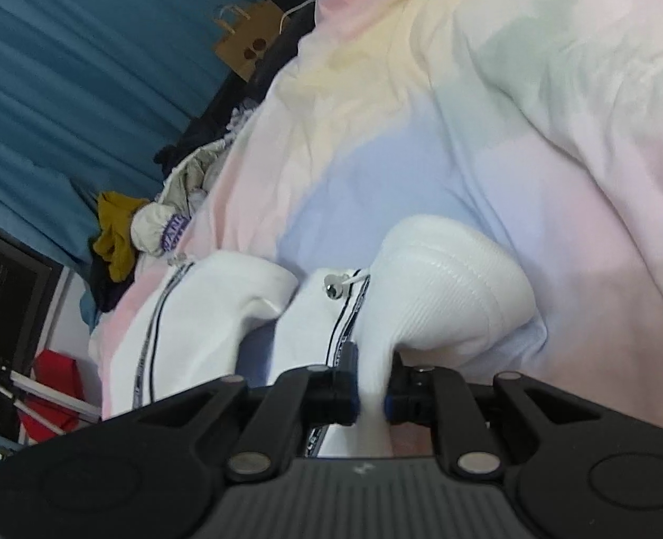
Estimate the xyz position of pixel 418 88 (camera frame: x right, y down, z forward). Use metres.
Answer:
(0.066, -0.141, 0.276)

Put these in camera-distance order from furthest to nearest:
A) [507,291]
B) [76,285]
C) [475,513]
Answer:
1. [76,285]
2. [507,291]
3. [475,513]

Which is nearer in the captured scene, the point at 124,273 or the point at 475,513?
the point at 475,513

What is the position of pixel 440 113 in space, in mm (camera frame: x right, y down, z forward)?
(74, -108, 248)

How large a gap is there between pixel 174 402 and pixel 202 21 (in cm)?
179.3

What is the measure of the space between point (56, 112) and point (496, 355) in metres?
1.653

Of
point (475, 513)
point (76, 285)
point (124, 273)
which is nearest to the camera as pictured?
point (475, 513)

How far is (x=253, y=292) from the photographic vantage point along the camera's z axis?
29.4cm

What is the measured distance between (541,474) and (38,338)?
188.7cm

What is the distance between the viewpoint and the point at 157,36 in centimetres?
130.0

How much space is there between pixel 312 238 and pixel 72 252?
1315mm

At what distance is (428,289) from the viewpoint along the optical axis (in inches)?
4.71

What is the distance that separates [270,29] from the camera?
123.4 centimetres

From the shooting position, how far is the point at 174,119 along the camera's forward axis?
4.650 ft

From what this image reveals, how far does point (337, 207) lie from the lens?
0.295 meters

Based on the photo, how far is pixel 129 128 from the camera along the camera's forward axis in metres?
1.337

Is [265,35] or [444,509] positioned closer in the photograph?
[444,509]

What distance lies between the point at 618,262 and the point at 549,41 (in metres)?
0.129

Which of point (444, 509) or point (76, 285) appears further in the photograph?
point (76, 285)

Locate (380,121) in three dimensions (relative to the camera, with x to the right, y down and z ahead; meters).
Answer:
(0.038, -0.118, 0.296)

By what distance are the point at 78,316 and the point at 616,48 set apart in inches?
70.07

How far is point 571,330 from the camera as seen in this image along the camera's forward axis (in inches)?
5.49

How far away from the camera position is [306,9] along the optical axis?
2.825 feet
